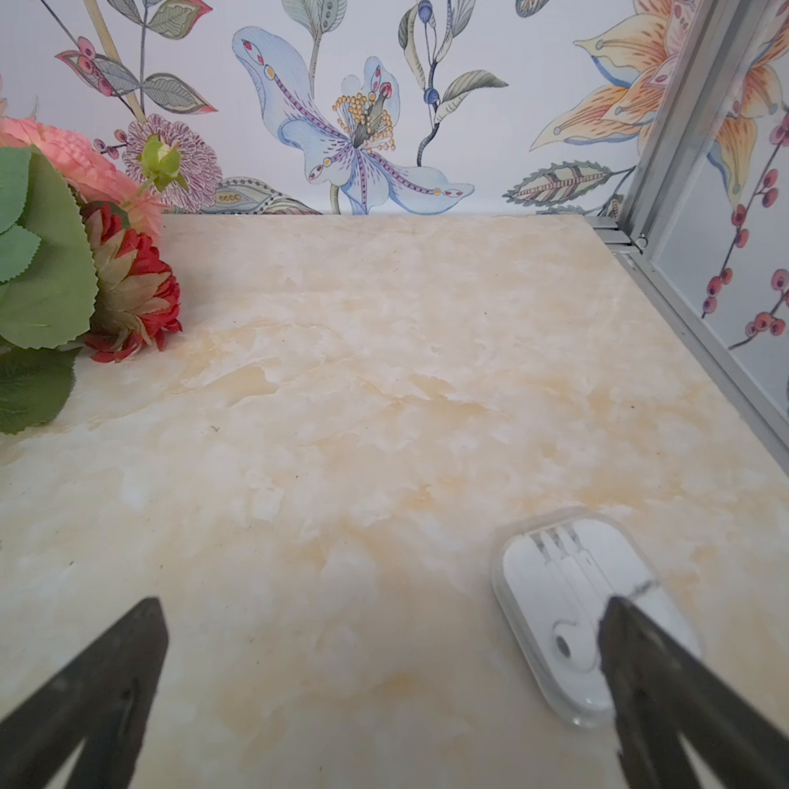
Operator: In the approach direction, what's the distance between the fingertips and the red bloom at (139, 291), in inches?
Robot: Approximately 7.6 inches.
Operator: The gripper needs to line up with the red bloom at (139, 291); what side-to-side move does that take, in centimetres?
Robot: 14.6 centimetres to the left.
